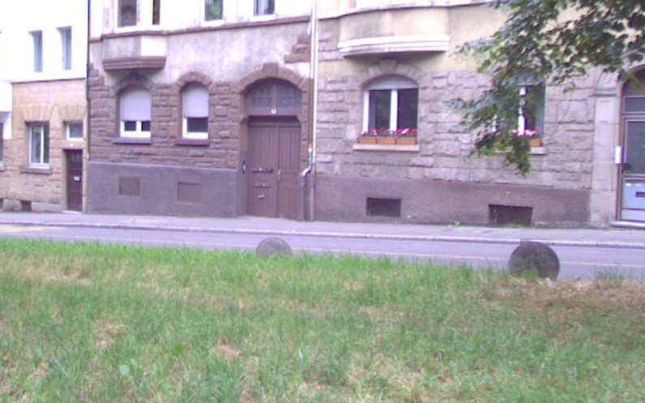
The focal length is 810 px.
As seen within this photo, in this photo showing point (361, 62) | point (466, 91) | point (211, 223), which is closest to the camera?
point (466, 91)

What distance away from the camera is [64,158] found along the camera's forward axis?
26.9 m

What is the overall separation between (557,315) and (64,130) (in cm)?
2319

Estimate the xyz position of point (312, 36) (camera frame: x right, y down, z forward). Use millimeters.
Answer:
(-299, -4173, 21132)

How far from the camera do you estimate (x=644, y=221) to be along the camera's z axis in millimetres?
17499

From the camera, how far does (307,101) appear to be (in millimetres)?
21267

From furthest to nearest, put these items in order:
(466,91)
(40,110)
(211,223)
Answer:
1. (40,110)
2. (211,223)
3. (466,91)

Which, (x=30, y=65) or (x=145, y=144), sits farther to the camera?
(x=30, y=65)

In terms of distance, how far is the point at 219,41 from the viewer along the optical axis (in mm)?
22835

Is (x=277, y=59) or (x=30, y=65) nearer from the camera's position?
(x=277, y=59)

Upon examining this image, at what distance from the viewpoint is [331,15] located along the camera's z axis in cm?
2079

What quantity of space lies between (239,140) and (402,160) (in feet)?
16.3

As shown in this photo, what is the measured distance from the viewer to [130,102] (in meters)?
25.3

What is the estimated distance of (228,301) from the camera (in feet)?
24.8

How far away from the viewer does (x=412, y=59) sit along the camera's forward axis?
774 inches

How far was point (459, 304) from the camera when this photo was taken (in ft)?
22.7

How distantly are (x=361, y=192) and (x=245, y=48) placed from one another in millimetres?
5320

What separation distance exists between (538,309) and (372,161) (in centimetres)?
1428

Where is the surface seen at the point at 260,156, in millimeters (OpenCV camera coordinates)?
(-1783, -1245, 22747)

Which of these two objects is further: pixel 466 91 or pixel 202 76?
pixel 202 76

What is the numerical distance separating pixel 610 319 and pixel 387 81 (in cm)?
1451

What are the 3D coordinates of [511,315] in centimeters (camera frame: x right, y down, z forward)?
(137, 82, 634)

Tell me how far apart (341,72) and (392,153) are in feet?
8.11
